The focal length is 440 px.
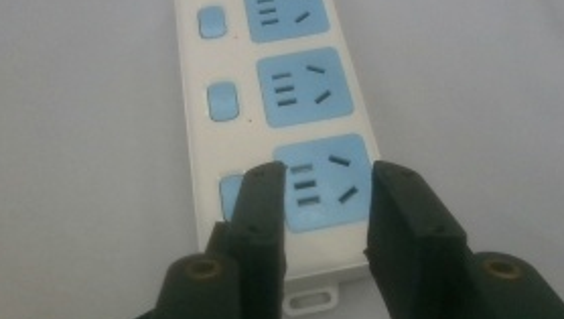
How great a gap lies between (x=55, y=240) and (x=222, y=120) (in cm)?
8.9

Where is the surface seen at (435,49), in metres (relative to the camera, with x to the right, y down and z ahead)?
(0.077, -0.055, 0.221)

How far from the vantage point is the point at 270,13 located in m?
0.196

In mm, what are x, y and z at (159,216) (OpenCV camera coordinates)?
(-52, 24, 190)

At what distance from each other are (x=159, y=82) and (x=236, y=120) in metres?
0.066

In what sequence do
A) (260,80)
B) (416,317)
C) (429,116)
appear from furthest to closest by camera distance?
(429,116), (260,80), (416,317)

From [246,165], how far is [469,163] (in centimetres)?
10.1

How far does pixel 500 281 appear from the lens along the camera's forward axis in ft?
0.217

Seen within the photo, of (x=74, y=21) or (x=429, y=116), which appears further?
(x=74, y=21)

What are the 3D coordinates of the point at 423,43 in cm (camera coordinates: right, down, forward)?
(7.2, -5.9, 22.3)

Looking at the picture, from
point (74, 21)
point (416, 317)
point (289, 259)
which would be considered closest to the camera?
point (416, 317)

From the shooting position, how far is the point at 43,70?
22.5 centimetres

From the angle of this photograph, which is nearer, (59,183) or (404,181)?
(404,181)

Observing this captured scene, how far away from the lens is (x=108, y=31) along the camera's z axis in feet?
0.770

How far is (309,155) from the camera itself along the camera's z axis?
16.5 cm

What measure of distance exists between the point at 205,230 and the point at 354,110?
7.2 cm

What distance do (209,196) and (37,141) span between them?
10.2 centimetres

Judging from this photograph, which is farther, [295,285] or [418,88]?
[418,88]

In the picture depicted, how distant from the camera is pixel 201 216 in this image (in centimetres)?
15.9

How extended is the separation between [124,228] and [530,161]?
180 millimetres

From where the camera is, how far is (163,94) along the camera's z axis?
21.6 centimetres

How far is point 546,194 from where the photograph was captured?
0.612ft

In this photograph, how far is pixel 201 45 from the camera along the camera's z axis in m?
0.191
